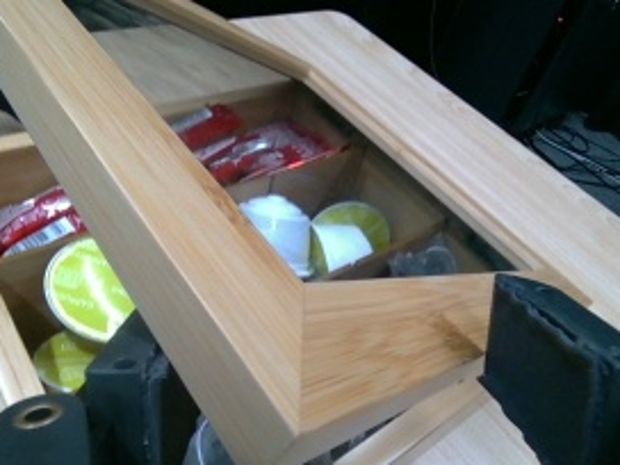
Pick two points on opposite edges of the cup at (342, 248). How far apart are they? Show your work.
Physical size: about 3.1 cm
Edge pixels: (313, 248), (370, 248)
Size in the image = 370 - 313 = 57 px
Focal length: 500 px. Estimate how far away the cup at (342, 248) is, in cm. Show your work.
Distance from the camera = focal length * physical size / size in the image = 500 * 3.1 / 57 = 27.2 cm
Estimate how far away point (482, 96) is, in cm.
158.5
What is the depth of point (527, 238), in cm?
39.6
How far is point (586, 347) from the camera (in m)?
0.07
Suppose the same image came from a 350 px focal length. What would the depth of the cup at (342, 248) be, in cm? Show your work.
Distance from the camera = focal length * physical size / size in the image = 350 * 3.1 / 57 = 19.0 cm
